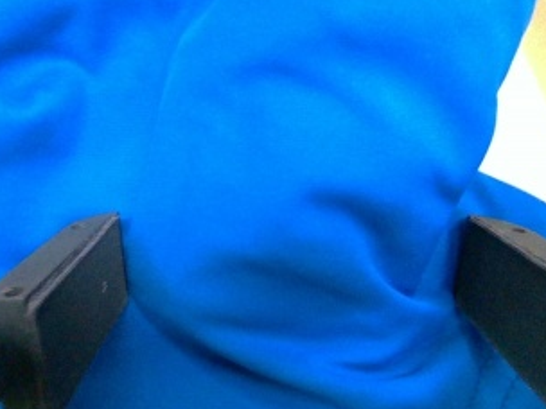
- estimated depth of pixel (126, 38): 8.5 cm
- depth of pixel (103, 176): 8.4 cm
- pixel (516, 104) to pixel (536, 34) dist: 1.8 cm
